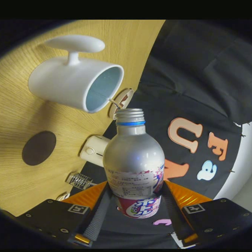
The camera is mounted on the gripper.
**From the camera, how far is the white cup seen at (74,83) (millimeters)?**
Approximately 86mm

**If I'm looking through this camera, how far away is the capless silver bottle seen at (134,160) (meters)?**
Approximately 0.099m

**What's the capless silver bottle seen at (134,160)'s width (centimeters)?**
Approximately 5.8cm

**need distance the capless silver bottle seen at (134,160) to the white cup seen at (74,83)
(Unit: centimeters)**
Approximately 9.2cm

